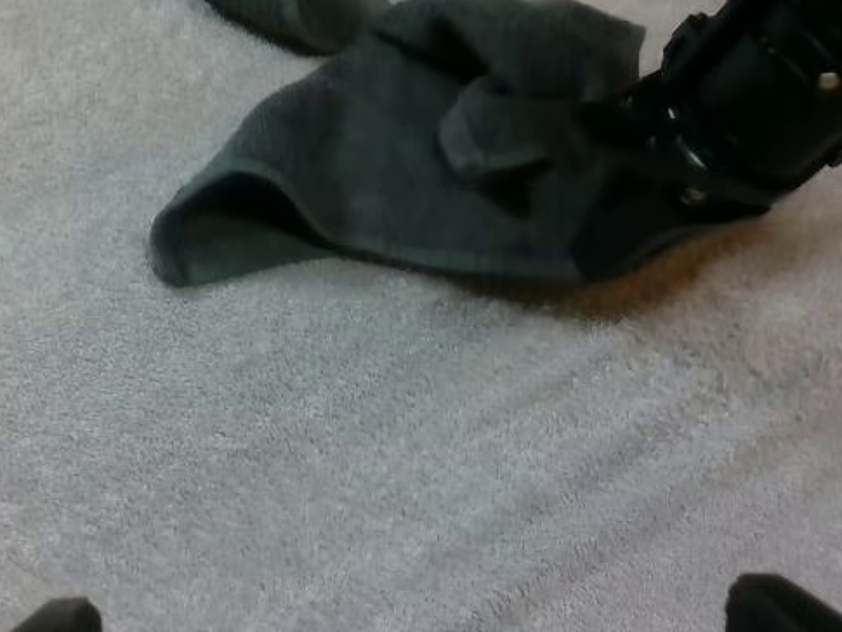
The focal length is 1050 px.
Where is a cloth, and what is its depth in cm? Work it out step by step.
Position in the image: (422, 151)
Endpoints: (395, 8), (399, 265)
Span in pixels = √((399 - 395)² + (265 - 8)²) = 257 px
True span ≈ 11.1 cm
Distance from the camera = focal length × true span / span in pixels = 1050 × 11.1 / 257 = 45.4 cm
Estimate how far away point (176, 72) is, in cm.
52.0
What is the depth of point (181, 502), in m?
0.397
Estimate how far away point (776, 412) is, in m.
0.460
